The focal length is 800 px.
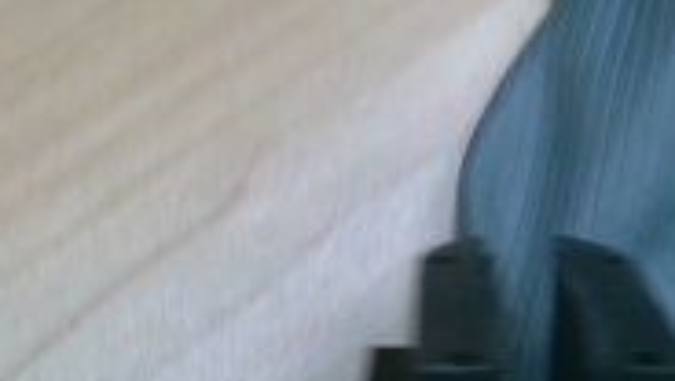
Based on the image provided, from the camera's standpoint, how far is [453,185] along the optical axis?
0.123m

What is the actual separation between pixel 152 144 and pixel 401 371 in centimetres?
7.4

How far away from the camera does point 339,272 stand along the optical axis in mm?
125

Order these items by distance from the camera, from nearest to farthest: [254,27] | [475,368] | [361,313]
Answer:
[475,368], [361,313], [254,27]

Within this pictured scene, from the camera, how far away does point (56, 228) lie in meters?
0.134

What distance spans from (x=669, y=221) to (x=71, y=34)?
10.9 cm

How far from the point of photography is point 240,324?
123mm

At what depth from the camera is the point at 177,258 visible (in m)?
0.130

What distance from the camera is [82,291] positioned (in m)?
0.129

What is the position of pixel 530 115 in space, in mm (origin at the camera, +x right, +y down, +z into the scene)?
(29, -11, 119)

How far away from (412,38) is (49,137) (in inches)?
2.54

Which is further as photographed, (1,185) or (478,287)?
(1,185)

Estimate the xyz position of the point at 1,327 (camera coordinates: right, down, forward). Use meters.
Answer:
(-0.051, 0.021, 0.127)

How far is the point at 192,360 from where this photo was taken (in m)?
0.121

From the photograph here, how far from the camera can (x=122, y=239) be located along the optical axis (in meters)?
0.132

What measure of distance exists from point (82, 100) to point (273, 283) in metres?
0.049

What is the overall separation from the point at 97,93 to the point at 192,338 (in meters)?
0.049

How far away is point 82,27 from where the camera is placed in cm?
15.3

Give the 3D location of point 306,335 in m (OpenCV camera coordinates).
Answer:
(-0.004, 0.022, 0.121)

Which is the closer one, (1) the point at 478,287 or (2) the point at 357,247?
(1) the point at 478,287

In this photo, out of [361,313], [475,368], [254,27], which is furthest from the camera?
[254,27]

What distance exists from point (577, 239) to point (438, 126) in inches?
1.74

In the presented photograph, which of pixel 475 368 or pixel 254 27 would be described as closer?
pixel 475 368
